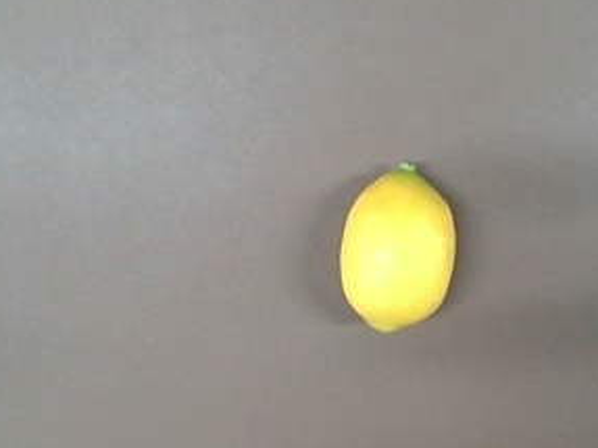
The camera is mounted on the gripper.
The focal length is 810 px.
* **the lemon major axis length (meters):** 0.088
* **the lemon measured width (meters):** 0.061
